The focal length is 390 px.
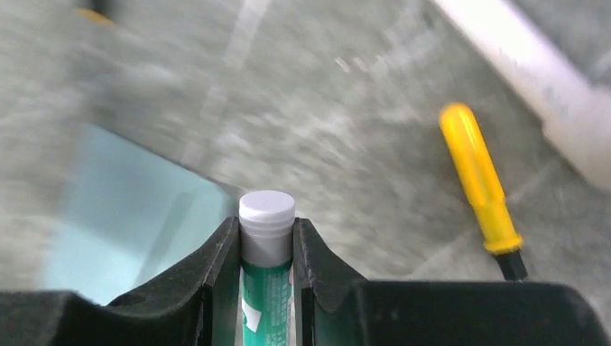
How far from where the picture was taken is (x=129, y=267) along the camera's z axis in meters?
0.273

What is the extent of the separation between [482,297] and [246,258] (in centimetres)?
11.1

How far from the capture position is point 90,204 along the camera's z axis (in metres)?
0.280

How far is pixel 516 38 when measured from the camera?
199 mm

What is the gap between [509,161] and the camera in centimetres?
22.5

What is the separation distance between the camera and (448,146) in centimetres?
22.3

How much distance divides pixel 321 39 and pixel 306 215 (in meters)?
0.110

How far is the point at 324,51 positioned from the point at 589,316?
0.748ft

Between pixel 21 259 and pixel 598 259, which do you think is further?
pixel 21 259

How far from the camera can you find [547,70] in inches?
7.68

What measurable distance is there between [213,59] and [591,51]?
0.218 metres

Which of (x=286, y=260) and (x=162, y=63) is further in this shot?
(x=162, y=63)

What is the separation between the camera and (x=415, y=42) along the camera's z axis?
233 mm

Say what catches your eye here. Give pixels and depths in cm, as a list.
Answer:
- glue stick [265,315]: 14.6 cm
- envelope [130,225]: 27.2 cm

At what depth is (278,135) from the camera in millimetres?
251

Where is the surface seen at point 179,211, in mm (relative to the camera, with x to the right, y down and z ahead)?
(-87, 27, 264)

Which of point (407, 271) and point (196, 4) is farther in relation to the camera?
point (196, 4)

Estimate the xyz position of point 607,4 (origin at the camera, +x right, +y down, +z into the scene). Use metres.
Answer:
(0.158, -0.089, 0.214)
